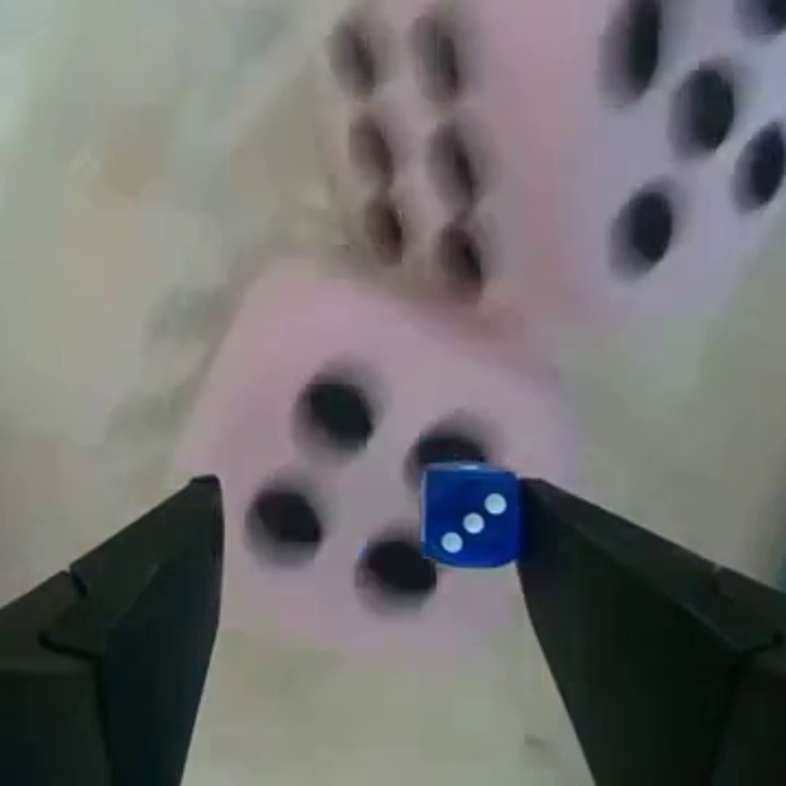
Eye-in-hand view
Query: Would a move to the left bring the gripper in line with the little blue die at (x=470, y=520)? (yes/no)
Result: no
